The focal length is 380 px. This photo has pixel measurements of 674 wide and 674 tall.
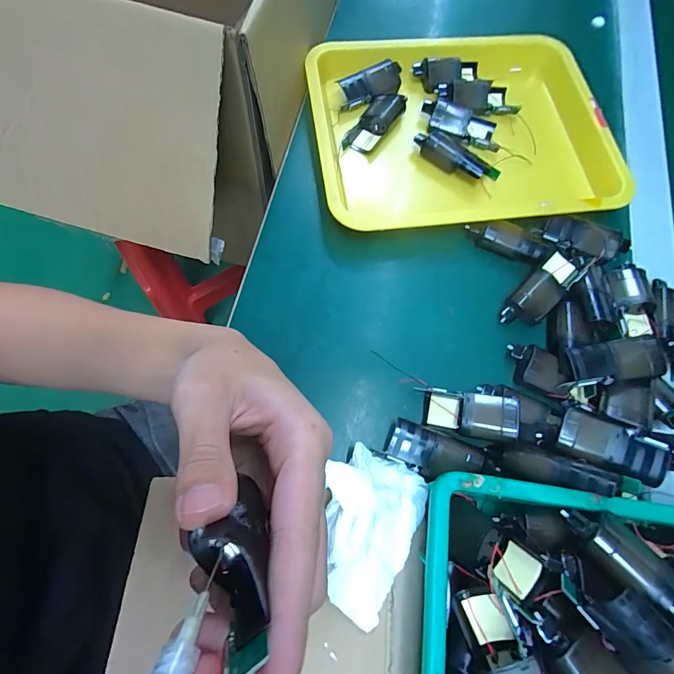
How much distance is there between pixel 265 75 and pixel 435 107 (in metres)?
0.20

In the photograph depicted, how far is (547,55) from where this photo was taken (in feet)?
1.57

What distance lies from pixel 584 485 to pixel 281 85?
433mm

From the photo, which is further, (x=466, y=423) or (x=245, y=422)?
(x=466, y=423)

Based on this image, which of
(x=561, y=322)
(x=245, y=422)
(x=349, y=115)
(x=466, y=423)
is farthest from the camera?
(x=349, y=115)

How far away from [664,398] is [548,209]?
20.5 cm

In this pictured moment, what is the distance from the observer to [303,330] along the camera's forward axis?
0.37 meters

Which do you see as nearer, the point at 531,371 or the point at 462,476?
the point at 462,476

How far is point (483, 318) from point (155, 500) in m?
0.34

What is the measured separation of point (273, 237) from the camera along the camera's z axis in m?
0.40

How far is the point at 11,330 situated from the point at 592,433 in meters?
0.43

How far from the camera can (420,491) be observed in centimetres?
31.7

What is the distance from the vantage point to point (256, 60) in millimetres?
312

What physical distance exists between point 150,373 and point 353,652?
0.806 feet

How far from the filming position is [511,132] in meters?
0.46

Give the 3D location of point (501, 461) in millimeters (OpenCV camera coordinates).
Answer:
(134, 101, 312)

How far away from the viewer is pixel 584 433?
1.002ft

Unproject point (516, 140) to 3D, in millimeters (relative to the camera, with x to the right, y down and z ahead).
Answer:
(212, -233, 453)

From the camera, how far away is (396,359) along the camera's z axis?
0.35 metres

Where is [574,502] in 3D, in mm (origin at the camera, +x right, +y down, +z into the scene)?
(164, 114, 263)

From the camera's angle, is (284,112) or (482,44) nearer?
(284,112)

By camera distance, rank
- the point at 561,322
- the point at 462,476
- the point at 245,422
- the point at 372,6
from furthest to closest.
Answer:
the point at 372,6 > the point at 561,322 > the point at 462,476 > the point at 245,422

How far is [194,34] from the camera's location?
0.29 metres
